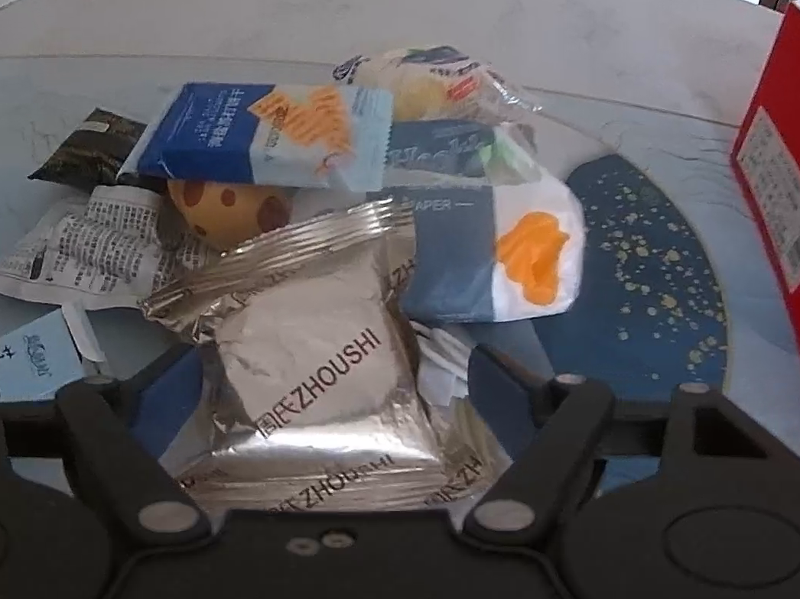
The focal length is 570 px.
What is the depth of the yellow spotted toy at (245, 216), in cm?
21.4
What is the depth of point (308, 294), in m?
0.170
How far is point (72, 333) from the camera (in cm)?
17.0
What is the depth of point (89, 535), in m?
0.048
